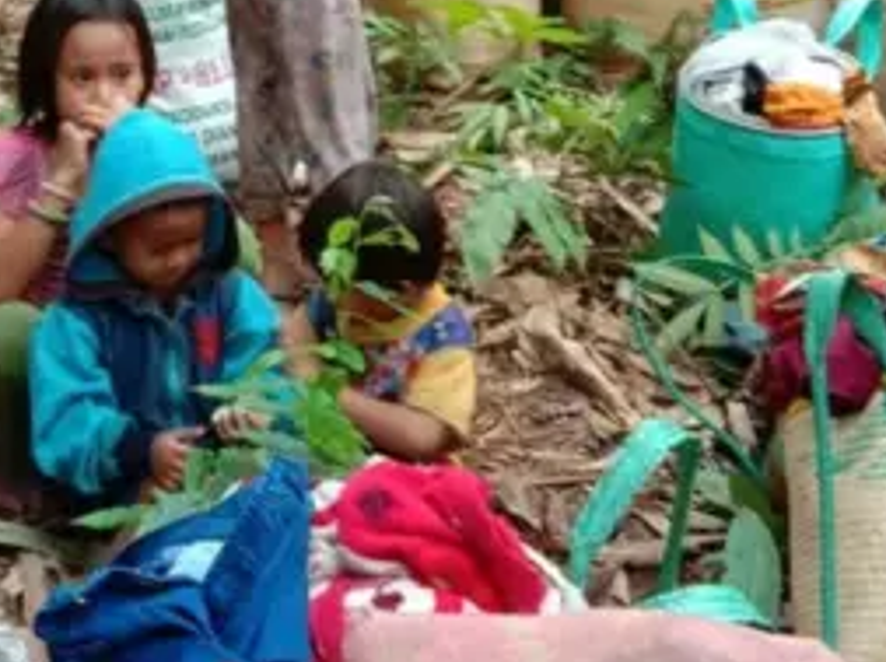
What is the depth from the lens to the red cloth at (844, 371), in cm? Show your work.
Opposite edges: (753, 370), (881, 369)
True size parallel to the image plane ≈ 16.8 cm
Size in the image = sqrt((881 - 753)^2 + (370 - 369)^2) = 128 px
Focal length ≈ 1960 px
Depth = focal length * true size / size in the image = 1960 * 16.8 / 128 = 257.2 cm
